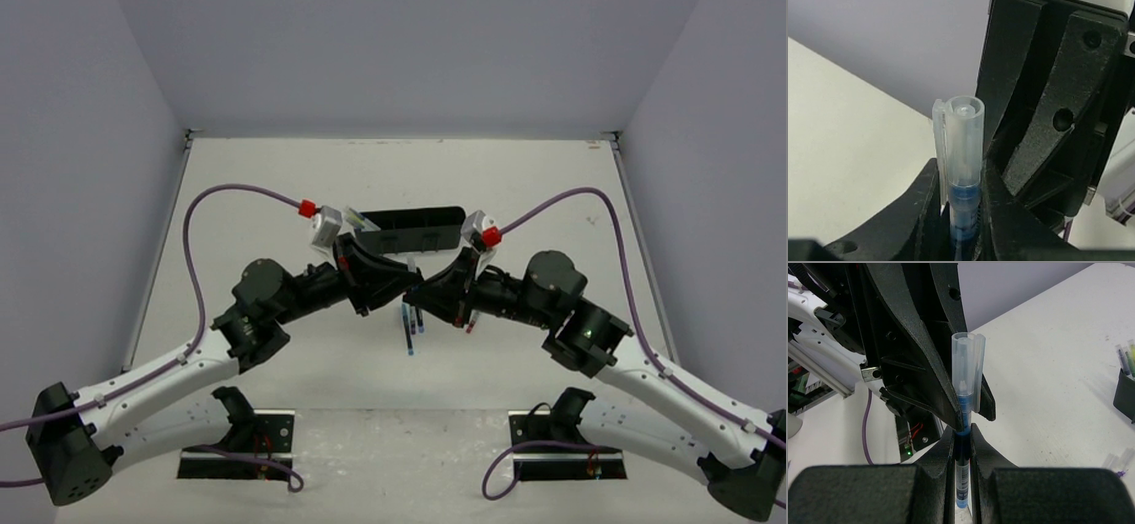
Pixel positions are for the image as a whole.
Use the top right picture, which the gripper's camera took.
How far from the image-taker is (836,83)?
2.345 feet

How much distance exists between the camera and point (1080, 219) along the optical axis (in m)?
0.753

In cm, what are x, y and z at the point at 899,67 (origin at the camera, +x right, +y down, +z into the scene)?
(-11.8, -11.9, 78.1)

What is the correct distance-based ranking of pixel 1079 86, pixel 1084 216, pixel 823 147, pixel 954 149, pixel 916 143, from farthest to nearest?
pixel 1084 216
pixel 916 143
pixel 823 147
pixel 1079 86
pixel 954 149

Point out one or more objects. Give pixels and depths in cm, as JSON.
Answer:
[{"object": "blue pen", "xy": [961, 147], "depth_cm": 12.5}]

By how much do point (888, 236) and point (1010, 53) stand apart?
10.6 centimetres

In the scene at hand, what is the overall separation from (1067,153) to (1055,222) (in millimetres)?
40

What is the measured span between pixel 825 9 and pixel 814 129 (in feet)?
0.869

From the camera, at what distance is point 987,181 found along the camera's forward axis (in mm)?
121

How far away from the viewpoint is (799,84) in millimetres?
666

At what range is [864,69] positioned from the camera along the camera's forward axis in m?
0.798

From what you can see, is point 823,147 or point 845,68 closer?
point 823,147

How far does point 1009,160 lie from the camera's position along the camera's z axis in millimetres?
168

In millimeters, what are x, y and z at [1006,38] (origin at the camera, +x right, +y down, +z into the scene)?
(19, -38, 168)

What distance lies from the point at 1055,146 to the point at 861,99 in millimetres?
596

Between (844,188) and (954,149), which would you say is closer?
(954,149)

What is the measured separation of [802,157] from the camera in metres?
0.562

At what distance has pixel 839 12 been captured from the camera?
752 mm
